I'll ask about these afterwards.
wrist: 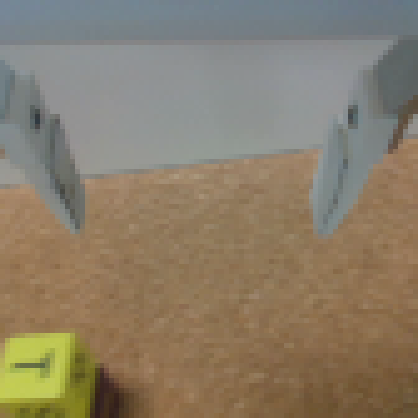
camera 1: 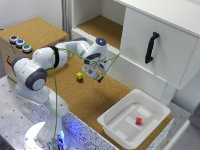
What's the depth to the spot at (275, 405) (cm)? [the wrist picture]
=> Approximately 27.9 centimeters
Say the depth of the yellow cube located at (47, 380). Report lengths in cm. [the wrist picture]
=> Approximately 24.1 centimeters
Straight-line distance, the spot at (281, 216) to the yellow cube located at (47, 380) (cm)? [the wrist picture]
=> Approximately 18.8 centimeters
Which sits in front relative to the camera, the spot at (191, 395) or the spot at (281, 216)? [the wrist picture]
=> The spot at (191, 395)
